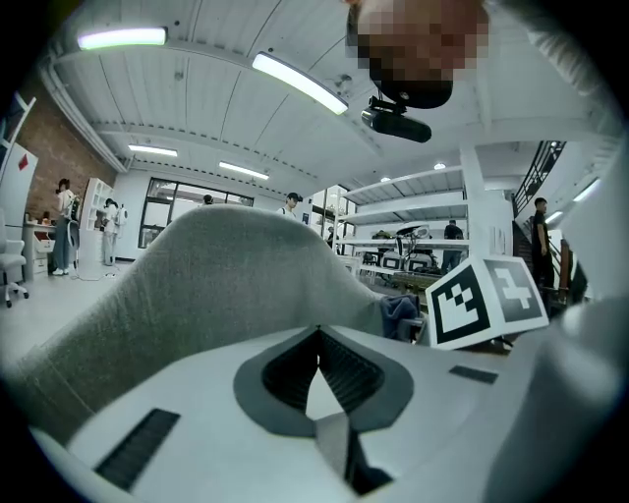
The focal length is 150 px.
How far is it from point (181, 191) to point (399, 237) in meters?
5.69

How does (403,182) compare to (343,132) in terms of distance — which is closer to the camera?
(403,182)

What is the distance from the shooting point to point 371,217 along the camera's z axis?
2.25 m

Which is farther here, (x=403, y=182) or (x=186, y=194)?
(x=186, y=194)

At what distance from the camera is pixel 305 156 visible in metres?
3.04

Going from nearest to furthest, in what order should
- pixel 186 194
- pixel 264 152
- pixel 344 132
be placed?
pixel 344 132 < pixel 264 152 < pixel 186 194

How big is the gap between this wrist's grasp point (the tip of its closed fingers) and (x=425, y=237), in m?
1.91

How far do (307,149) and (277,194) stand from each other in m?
2.66

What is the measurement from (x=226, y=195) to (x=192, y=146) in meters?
1.92

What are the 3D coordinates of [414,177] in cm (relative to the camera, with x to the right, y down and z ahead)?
(129.4, -96.7, 157.0)

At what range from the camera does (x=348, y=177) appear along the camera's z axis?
12.098 ft

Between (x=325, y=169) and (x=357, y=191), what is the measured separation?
1.63 metres

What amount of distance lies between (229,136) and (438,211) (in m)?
3.85

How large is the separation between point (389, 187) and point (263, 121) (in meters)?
2.39

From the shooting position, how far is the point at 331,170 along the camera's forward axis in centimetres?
350.9

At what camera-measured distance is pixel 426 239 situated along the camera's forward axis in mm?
1472

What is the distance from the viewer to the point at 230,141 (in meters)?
2.48

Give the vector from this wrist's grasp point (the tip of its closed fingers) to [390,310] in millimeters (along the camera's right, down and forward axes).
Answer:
(125, 49, 119)

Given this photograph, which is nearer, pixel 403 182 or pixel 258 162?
pixel 403 182

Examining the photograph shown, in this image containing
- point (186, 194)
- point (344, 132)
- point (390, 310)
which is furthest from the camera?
point (186, 194)

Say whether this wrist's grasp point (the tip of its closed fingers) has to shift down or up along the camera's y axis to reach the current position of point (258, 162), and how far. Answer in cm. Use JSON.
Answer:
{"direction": "up", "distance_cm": 216.4}

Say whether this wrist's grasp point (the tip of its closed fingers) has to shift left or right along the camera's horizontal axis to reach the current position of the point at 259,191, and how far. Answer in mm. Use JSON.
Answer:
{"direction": "left", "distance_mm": 1890}

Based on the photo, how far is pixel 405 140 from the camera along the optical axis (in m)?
2.04

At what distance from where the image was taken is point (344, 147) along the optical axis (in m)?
2.58

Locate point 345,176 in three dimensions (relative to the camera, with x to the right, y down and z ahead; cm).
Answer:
(85.5, -205.3, 368.7)

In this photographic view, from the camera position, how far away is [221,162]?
8.912 feet

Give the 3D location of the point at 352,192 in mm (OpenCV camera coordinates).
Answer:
(672, -1051, 2428)
